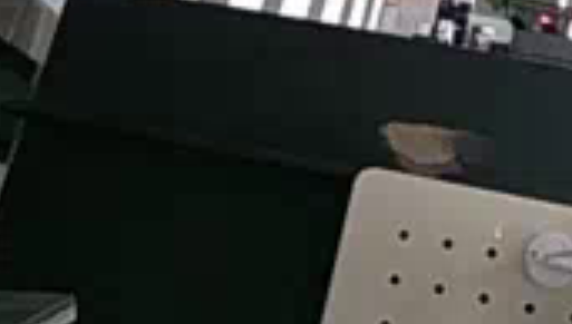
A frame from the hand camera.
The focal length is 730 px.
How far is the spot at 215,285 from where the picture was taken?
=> From the viewpoint of this photo, the spot at 215,285 is 51.7cm away.
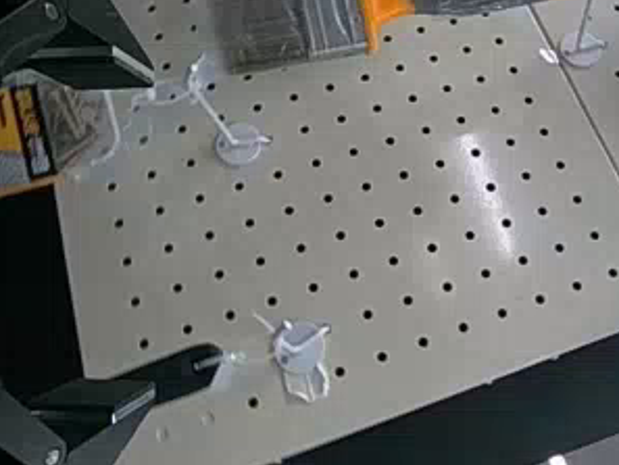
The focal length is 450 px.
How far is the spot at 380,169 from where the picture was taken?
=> From the viewpoint of this photo, the spot at 380,169 is 33.0cm away.
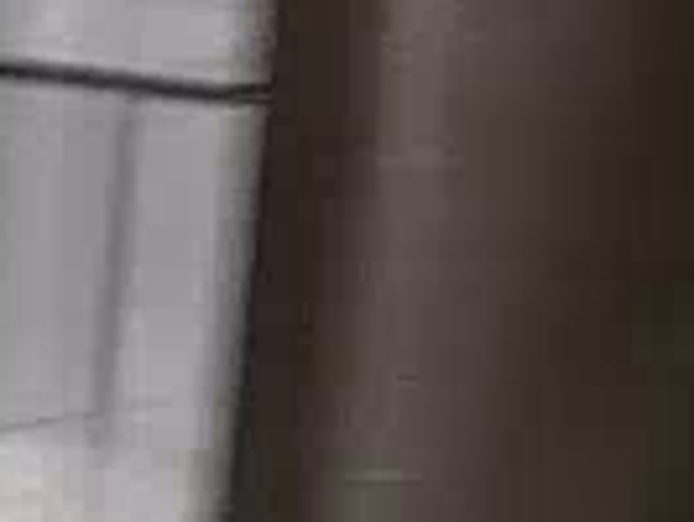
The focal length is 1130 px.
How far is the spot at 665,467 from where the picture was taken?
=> From the viewpoint of this photo, the spot at 665,467 is 27.9cm away.
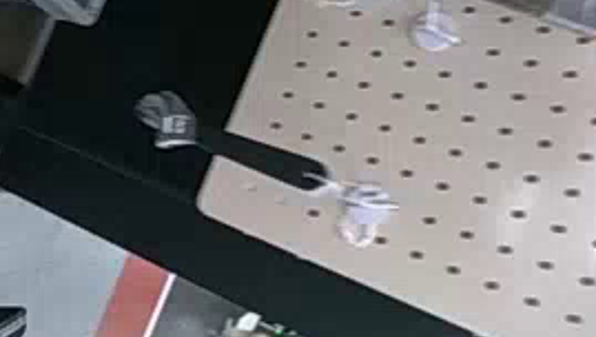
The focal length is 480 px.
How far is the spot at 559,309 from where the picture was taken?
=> From the viewpoint of this photo, the spot at 559,309 is 37.7cm away.
